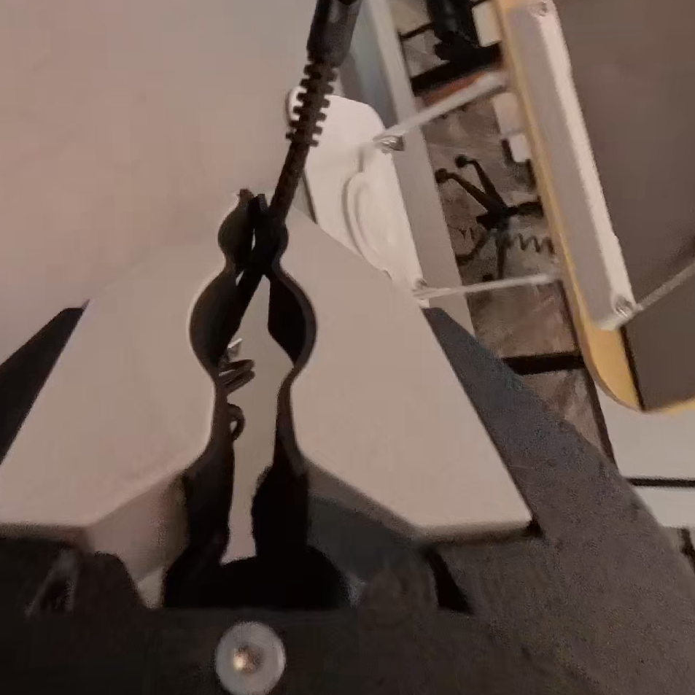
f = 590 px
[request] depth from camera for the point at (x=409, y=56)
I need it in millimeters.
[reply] I'd say 2790 millimeters.
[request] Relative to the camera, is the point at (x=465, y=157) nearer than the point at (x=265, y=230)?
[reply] No
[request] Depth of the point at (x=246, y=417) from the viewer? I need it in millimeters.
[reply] Its depth is about 338 millimeters.
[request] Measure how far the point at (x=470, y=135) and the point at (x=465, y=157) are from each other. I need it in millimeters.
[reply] It comes to 438 millimeters.
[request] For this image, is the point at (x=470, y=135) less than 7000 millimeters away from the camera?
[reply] Yes
